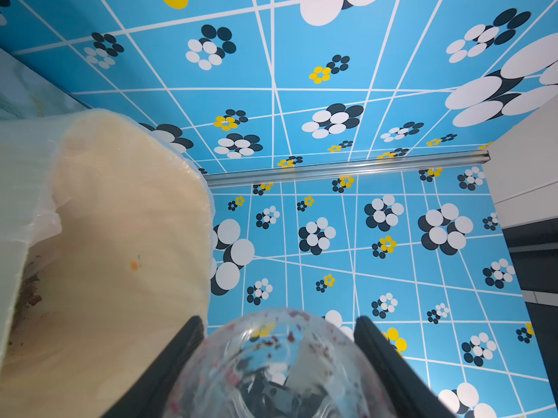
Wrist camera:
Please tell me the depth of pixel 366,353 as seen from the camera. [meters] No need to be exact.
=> 0.08 meters.
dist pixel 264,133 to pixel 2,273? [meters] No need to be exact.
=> The distance is about 0.52 meters.
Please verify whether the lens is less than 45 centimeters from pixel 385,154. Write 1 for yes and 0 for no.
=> 0
